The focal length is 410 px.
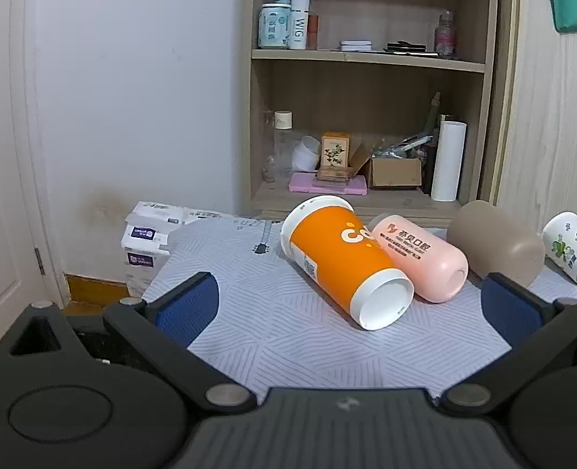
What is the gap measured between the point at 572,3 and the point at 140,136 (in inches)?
47.01

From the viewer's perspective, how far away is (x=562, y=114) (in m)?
0.638

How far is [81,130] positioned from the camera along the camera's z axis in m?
1.214

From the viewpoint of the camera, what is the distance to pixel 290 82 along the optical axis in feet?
3.277

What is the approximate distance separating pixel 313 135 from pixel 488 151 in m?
0.461

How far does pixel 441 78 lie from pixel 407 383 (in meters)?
0.866

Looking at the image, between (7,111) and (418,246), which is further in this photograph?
(7,111)

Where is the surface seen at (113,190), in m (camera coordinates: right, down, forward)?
(-0.594, -0.132, 1.293)

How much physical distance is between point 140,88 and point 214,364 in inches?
41.46

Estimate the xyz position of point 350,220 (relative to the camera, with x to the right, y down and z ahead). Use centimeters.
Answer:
(6.2, -1.4, 40.9)

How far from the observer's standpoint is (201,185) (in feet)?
4.075

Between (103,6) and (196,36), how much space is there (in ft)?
1.133

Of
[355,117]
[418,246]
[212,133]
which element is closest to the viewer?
[418,246]

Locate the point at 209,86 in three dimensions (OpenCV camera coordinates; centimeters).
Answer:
(-23.5, -41.4, 111.0)

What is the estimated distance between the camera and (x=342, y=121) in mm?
1030

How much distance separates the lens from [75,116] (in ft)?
3.921

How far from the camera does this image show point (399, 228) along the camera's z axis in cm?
42.1

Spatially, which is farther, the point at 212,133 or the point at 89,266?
the point at 89,266

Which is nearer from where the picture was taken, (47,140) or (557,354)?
(557,354)

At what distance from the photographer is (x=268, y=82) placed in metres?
0.933

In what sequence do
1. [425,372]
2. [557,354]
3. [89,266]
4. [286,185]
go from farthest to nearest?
[89,266] → [286,185] → [425,372] → [557,354]

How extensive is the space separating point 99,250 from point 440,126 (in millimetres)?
1215

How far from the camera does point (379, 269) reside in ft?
1.143
